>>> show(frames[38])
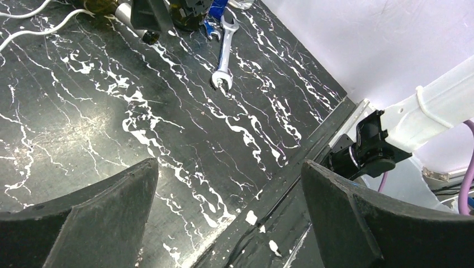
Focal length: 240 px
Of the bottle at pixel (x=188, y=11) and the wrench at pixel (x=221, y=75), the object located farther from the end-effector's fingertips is the bottle.
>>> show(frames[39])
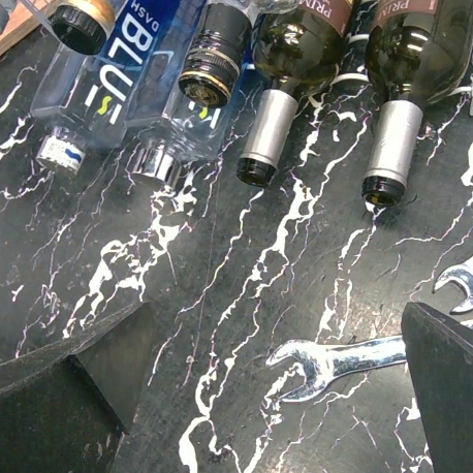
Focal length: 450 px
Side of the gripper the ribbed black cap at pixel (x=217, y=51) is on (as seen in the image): left
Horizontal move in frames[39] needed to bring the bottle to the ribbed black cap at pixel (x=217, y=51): left.
